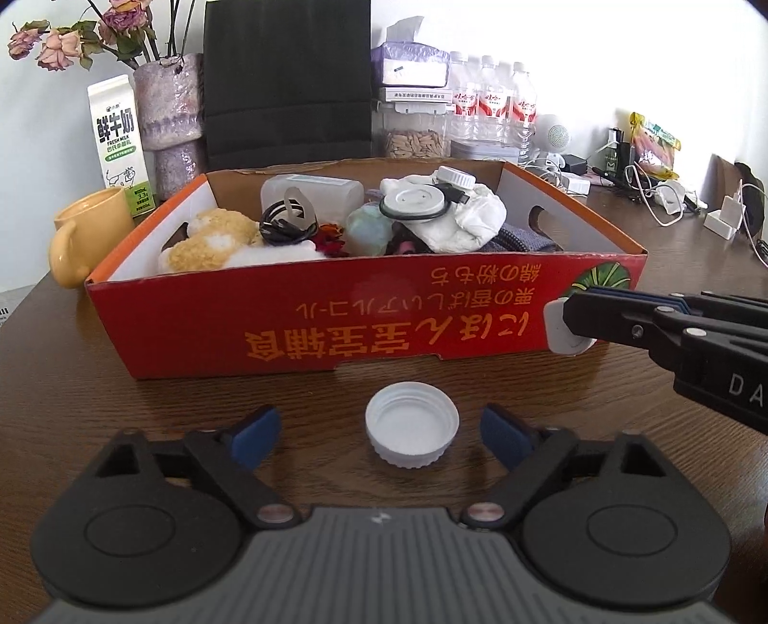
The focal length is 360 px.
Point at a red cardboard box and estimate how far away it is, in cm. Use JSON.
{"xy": [336, 327], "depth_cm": 17.5}
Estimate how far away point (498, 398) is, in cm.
18.1
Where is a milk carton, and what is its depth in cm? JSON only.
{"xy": [120, 144], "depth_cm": 37.3}
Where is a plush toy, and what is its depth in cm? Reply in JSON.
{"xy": [211, 240], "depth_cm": 20.4}
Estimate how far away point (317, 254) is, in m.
0.222
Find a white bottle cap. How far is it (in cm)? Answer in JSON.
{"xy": [412, 438], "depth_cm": 14.9}
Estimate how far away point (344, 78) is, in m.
0.427
